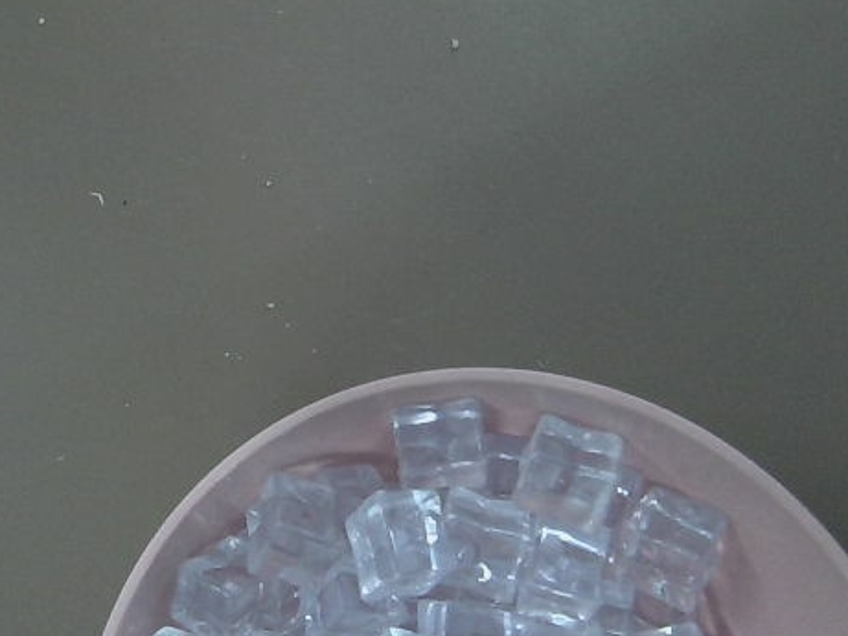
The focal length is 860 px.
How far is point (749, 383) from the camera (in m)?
0.305
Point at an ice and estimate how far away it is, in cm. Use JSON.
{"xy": [438, 436], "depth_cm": 23.6}
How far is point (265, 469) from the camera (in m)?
0.238
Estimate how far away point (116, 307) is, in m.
0.337
